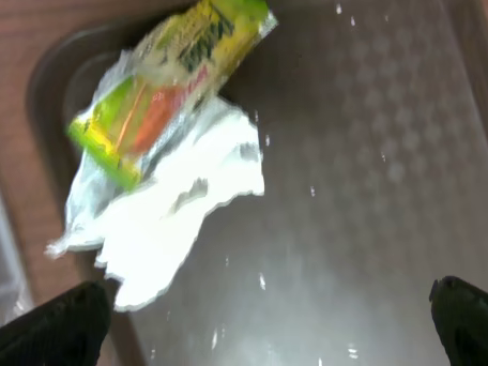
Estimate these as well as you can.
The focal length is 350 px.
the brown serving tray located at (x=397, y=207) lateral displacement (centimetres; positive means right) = 9.2
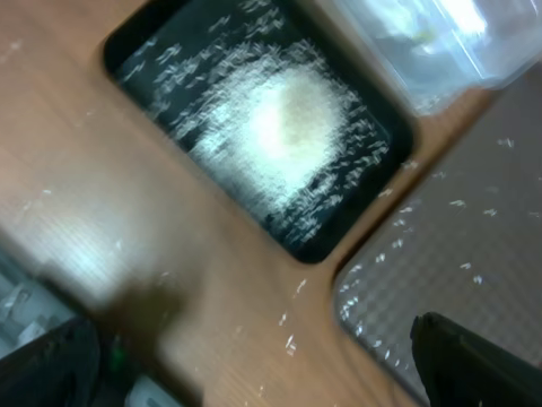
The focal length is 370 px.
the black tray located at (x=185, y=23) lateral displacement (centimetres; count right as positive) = -6.3
